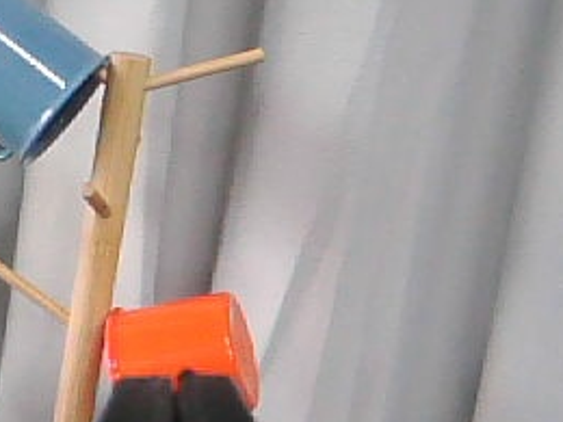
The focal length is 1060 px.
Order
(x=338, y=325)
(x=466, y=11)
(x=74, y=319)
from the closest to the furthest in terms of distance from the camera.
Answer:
1. (x=74, y=319)
2. (x=466, y=11)
3. (x=338, y=325)

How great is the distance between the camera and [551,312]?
67.7 centimetres

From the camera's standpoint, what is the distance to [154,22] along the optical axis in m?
0.637

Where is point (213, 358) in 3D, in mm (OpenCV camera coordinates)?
(-35, 76, 553)

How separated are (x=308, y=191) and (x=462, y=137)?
100 millimetres

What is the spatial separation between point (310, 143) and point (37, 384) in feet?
0.842

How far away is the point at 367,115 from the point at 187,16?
0.127 meters

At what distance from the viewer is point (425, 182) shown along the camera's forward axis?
0.663 meters

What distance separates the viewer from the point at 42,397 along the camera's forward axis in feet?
2.384

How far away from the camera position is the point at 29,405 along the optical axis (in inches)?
28.76

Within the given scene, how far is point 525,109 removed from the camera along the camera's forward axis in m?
0.666

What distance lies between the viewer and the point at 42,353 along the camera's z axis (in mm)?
721

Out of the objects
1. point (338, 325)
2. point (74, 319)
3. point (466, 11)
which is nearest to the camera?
point (74, 319)

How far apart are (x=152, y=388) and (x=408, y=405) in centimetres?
62.8

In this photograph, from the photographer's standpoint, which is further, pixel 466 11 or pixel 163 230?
pixel 163 230

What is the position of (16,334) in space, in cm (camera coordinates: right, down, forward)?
(-18.3, 8.5, 72.3)

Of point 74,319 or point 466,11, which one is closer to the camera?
point 74,319

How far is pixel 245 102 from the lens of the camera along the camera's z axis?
2.211ft

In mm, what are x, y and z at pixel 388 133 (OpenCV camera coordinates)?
(63, -47, 646)

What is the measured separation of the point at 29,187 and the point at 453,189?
10.83 inches

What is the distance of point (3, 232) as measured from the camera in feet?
2.386

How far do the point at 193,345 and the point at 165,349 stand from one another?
15mm
